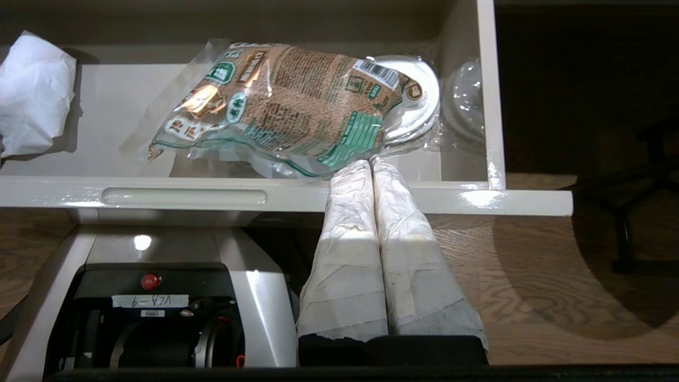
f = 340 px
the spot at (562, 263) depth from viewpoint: 78.2 centimetres
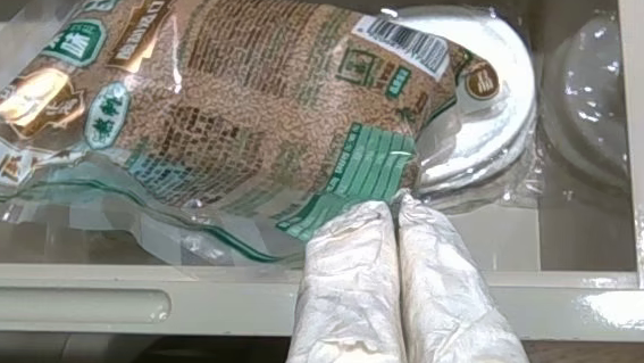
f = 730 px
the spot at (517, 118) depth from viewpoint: 32.0 centimetres
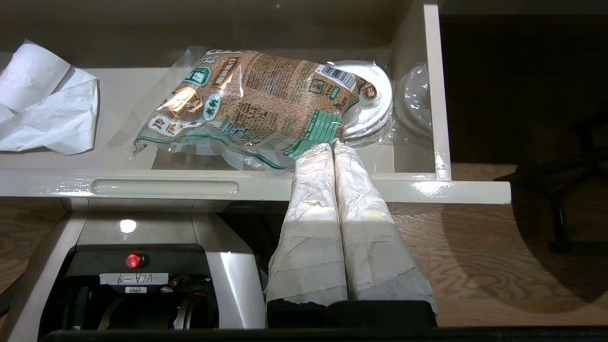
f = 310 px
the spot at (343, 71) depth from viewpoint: 28.4 centimetres
